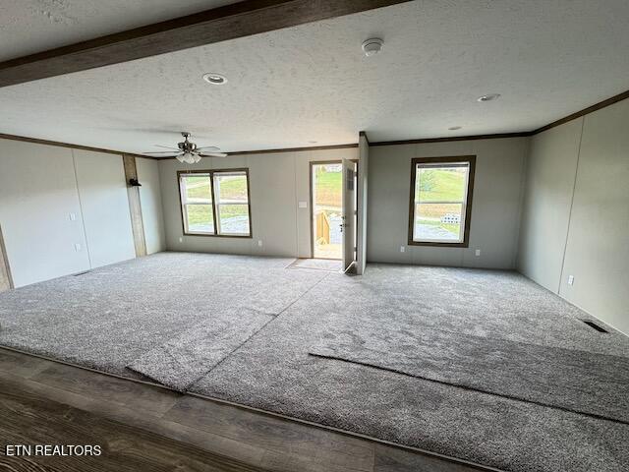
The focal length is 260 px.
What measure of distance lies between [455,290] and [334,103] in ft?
10.2

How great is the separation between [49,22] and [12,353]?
281 centimetres

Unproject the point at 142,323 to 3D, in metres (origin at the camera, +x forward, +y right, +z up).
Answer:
(3.03, -1.98, -1.00)

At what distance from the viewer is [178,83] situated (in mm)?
2332

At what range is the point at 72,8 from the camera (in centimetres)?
137

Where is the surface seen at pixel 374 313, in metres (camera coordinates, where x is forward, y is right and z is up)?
(3.23, 0.74, -0.94)

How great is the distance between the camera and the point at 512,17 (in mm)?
1500

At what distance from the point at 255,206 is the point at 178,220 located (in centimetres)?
230

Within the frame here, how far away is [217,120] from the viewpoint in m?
3.54

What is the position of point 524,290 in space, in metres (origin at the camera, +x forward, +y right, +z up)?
(3.90, 3.10, -0.81)

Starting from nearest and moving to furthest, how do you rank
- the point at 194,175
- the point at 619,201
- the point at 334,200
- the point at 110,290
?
the point at 619,201
the point at 110,290
the point at 194,175
the point at 334,200

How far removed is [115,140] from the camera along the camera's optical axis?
467cm

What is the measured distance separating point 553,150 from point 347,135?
10.1 ft

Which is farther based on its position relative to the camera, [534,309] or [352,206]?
[352,206]

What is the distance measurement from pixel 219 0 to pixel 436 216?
491 cm

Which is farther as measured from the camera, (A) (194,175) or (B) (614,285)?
(A) (194,175)

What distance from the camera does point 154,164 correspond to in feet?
22.4

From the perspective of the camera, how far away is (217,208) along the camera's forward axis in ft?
21.6

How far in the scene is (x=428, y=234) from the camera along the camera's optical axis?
530 centimetres

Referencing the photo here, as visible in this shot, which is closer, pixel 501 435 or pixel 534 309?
pixel 501 435

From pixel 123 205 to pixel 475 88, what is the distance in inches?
272

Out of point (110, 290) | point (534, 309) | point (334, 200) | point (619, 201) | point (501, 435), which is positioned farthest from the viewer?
point (334, 200)

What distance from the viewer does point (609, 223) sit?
2.88m
